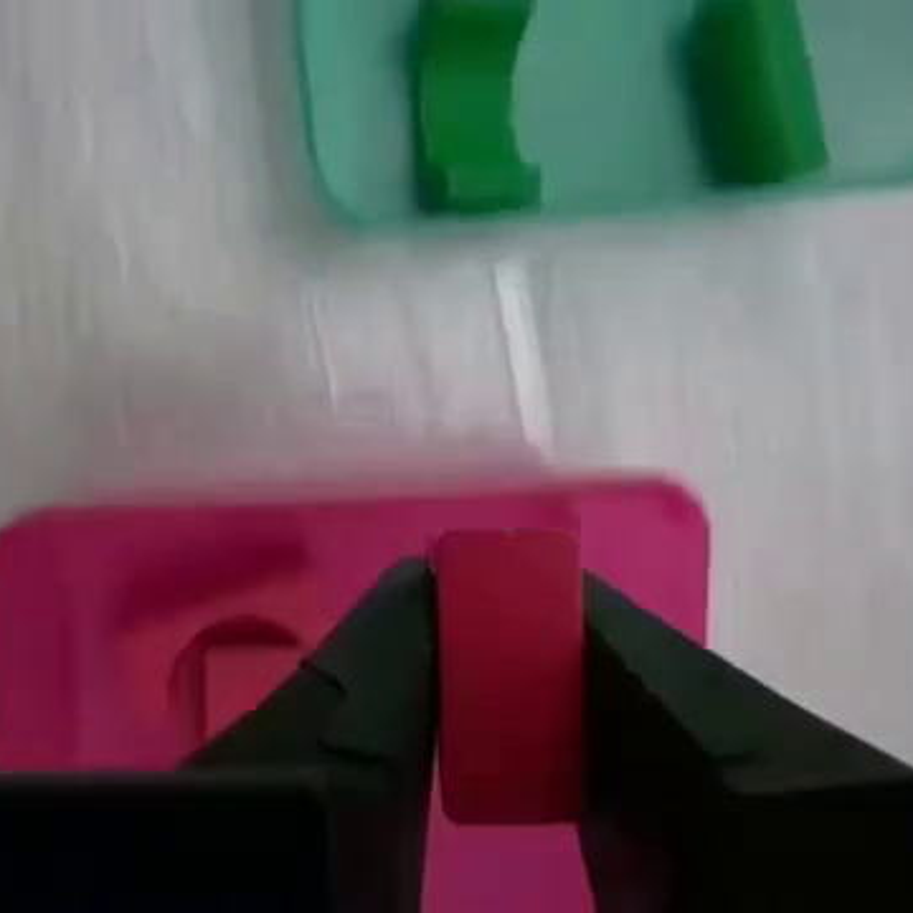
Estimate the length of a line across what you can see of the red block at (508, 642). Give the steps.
True size ≈ 3.0 cm
Opposite edges: (504, 531), (517, 825)
Apparent size = √((517 - 504)² + (825 - 531)²) = 294 px
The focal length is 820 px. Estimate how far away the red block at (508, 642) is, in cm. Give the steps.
Depth = focal length × true size / apparent size = 820 × 3.0 / 294 = 8.4 cm
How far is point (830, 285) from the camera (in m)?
0.302
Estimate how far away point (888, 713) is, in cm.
33.3
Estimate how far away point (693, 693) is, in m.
0.068
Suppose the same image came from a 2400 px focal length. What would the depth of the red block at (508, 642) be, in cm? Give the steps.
Depth = focal length × true size / apparent size = 2400 × 3.0 / 294 = 24.5 cm
